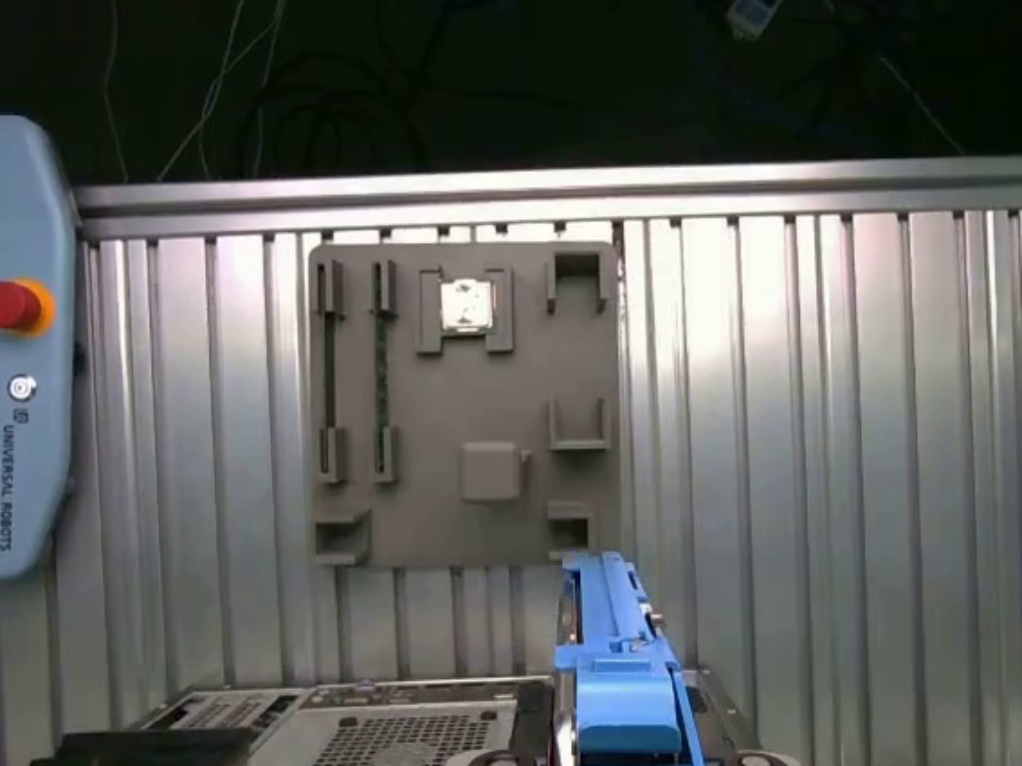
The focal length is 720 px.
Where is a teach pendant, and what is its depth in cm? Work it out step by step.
Position in the image: (33, 343)
Opposite edges: (38, 127), (38, 559)
Size in the image = 559 - 127 = 432 px
Real size: about 27.7 cm
Distance from the camera = focal length * real size / size in the image = 720 * 27.7 / 432 = 46.2 cm
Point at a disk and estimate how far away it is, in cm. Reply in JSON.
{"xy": [613, 667], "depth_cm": 13.8}
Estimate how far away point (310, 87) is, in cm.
131.9
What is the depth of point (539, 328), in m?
0.482
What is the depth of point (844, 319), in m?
0.496
